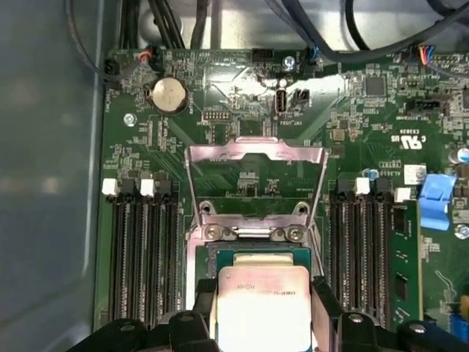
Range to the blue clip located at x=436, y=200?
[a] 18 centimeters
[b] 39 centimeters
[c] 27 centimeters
[a]
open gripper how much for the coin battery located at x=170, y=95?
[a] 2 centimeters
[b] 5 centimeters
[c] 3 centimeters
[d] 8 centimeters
[a]
